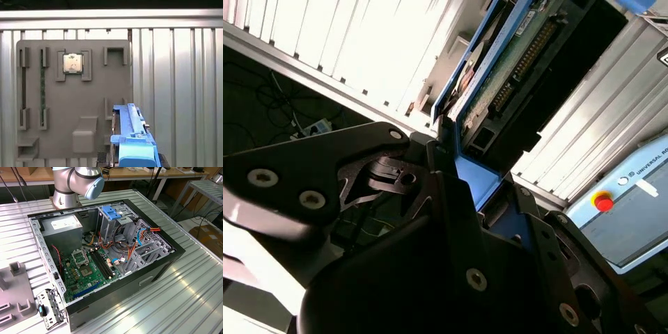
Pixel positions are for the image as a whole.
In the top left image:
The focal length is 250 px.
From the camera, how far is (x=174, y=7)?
128.8 cm

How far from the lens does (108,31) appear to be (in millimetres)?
465

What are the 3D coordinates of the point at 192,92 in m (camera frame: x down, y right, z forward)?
(0.017, 0.153, 0.474)

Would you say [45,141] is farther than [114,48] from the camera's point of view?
Yes

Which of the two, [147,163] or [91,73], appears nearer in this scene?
[147,163]

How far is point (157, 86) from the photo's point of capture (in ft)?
1.552

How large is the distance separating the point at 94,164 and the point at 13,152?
15.0 centimetres

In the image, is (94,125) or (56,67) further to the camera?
(56,67)

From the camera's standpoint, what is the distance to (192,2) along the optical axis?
1.287 meters

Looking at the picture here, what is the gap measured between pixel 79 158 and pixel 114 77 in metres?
0.164

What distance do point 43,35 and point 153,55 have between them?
207 mm

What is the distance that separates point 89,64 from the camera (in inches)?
17.74

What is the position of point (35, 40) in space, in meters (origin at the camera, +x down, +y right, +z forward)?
(-0.078, -0.137, 0.455)

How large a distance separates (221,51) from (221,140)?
0.170m

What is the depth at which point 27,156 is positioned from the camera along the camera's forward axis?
0.439 metres

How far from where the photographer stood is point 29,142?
17.18 inches

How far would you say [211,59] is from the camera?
47.1 cm
